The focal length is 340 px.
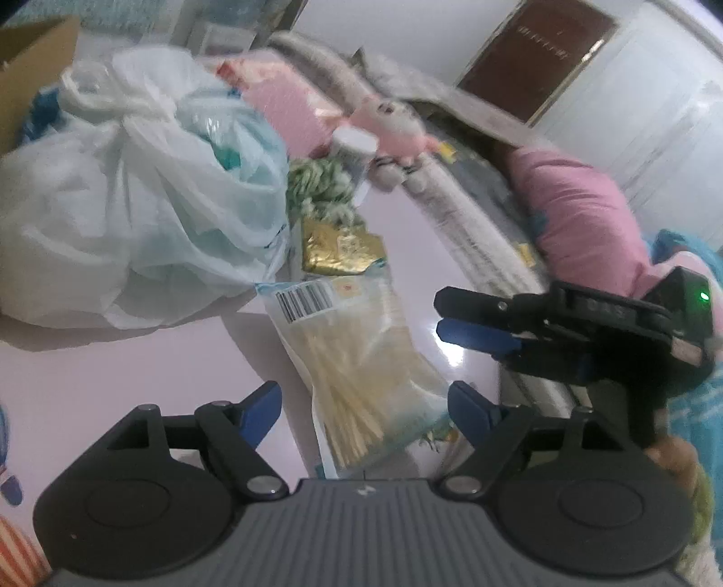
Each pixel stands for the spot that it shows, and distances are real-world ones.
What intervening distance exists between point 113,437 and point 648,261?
2.066 feet

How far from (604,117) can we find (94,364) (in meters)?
2.87

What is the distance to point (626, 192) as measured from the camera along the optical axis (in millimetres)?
1795

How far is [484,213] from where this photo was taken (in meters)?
0.42

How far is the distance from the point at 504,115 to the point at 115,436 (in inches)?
47.26

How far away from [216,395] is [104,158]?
0.467 feet

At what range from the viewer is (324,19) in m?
1.38

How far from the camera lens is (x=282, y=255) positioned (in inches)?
9.19

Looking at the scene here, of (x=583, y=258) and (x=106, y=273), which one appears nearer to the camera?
(x=106, y=273)

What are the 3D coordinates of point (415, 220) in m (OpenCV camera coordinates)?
(0.057, -0.099, 0.372)

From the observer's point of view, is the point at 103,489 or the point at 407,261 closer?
the point at 103,489

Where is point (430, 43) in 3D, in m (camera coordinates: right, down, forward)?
(0.476, -1.940, 1.884)

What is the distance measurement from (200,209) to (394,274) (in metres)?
0.19

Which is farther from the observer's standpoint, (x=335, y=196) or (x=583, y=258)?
(x=583, y=258)

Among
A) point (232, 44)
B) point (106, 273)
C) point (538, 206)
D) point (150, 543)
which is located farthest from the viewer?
point (232, 44)

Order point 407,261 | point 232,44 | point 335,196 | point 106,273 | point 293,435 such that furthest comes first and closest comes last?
point 232,44 → point 407,261 → point 335,196 → point 293,435 → point 106,273

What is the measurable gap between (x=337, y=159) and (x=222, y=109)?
0.14 metres

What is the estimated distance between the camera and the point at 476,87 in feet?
7.46

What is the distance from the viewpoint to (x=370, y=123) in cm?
35.2

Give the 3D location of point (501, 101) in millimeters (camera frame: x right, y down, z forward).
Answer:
(1095, -1660, 2185)

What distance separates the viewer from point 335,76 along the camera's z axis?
459 millimetres

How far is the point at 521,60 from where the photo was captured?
6.323 feet

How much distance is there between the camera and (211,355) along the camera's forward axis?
18.2 cm
